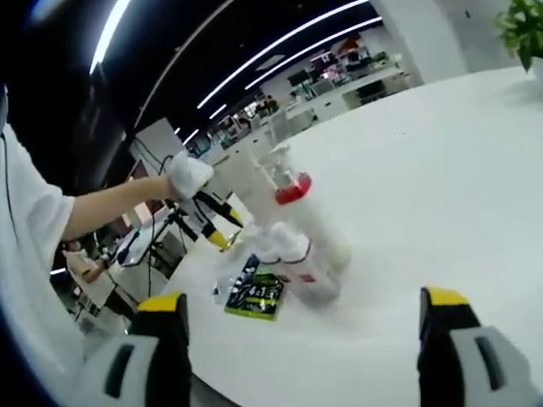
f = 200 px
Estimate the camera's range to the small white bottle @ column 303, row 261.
19.0 cm

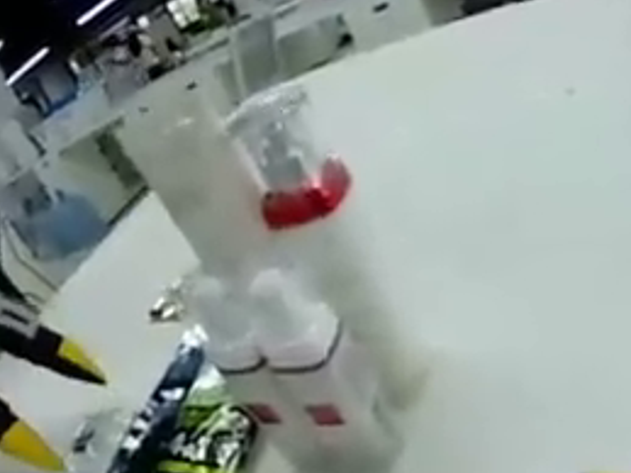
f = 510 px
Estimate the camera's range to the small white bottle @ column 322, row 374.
20.0 cm

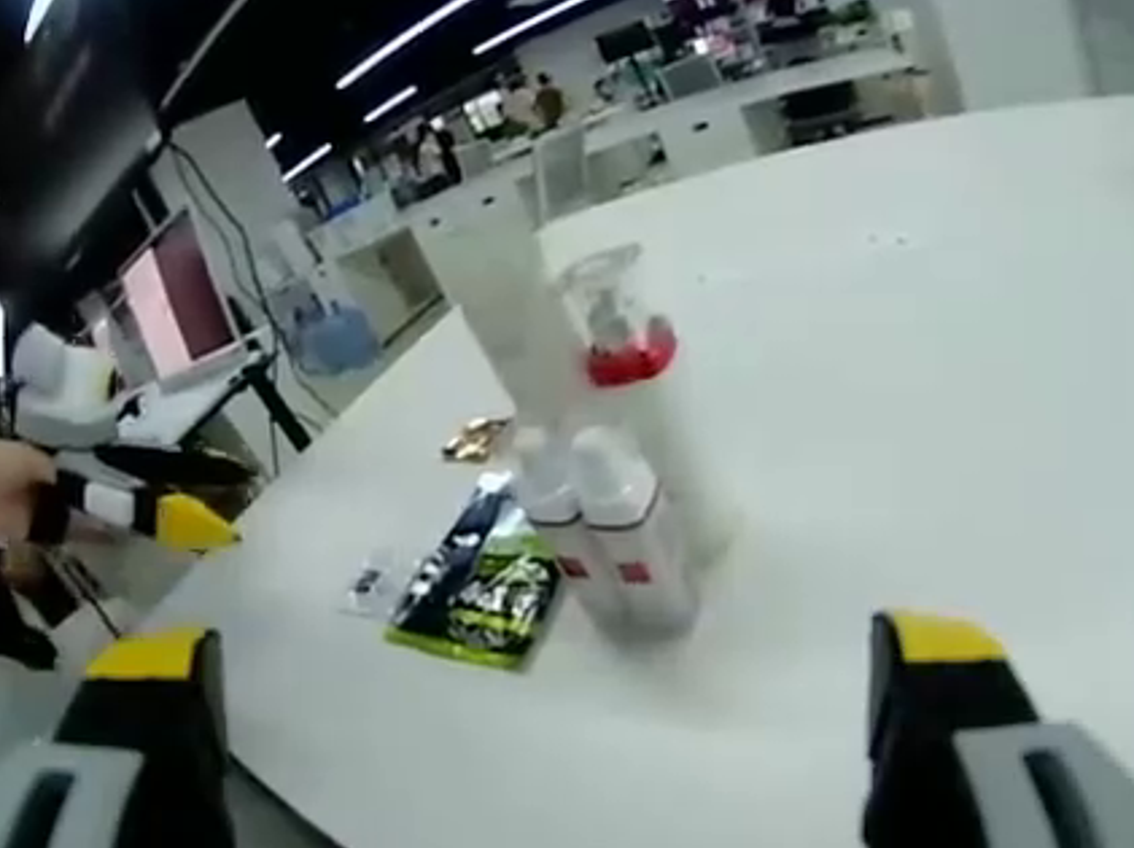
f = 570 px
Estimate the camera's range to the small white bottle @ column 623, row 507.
21.7 cm

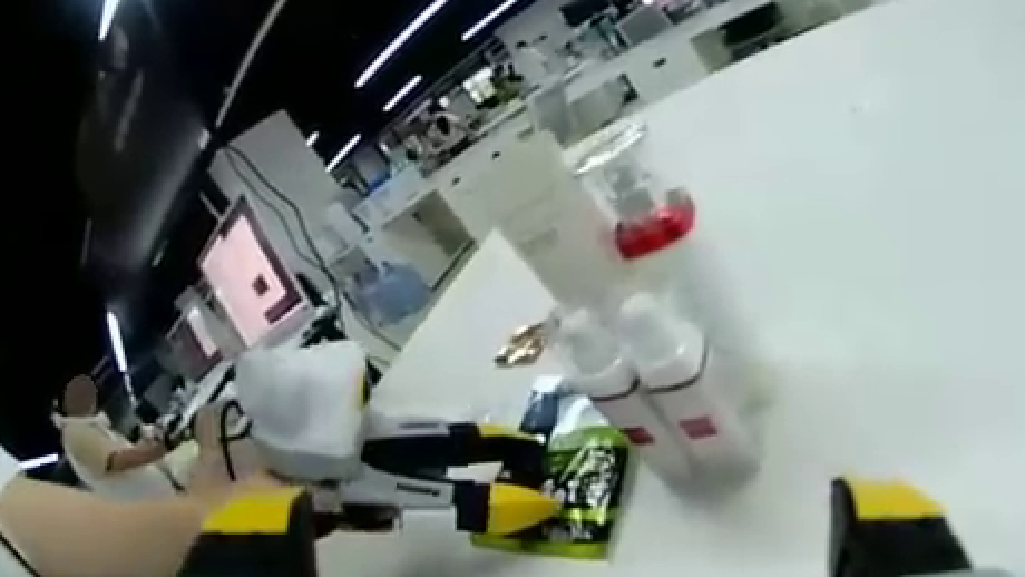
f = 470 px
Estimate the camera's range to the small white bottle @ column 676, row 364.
18.3 cm

